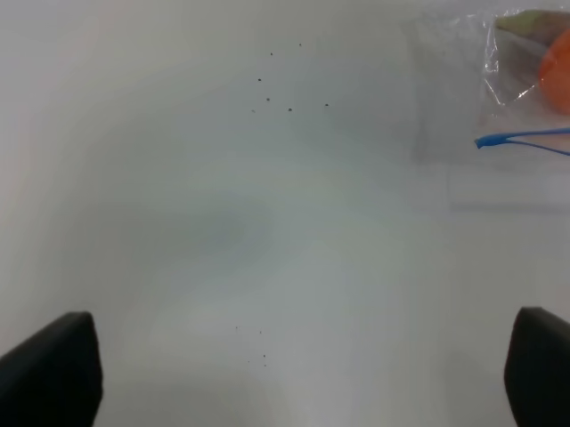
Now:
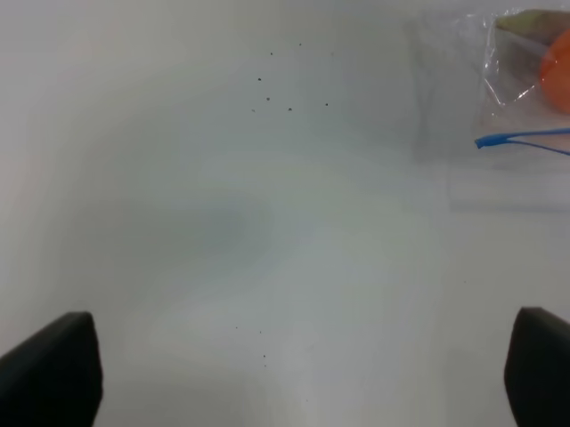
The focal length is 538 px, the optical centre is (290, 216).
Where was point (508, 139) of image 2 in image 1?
[507, 139]
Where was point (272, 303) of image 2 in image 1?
[271, 304]
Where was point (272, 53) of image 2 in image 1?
[271, 54]
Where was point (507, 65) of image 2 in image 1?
[507, 65]
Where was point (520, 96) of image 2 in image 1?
[520, 96]
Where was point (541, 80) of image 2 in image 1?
[541, 80]
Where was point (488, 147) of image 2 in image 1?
[488, 147]
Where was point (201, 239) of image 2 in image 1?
[201, 240]
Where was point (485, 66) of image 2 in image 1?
[485, 66]
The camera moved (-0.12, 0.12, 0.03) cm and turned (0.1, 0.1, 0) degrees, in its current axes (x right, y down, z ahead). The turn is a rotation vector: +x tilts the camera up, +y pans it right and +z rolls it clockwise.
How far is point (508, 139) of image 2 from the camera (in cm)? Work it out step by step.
Same point in image 1: (507, 139)
Lens distortion: small
With the camera's turn undone = (507, 139) rotated by (-0.1, -0.1, 0) degrees = (506, 140)
Parallax in x = 506 − 508 = -2 px, too small to triangulate
Estimated depth ≈ 47.6 cm
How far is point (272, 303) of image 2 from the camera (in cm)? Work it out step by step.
Same point in image 1: (271, 304)
Lens distortion: small
With the camera's turn undone = (271, 304) rotated by (-0.1, -0.1, 0) degrees = (270, 305)
Parallax in x = 270 − 272 = -2 px, too small to triangulate
Estimated depth ≈ 38.7 cm
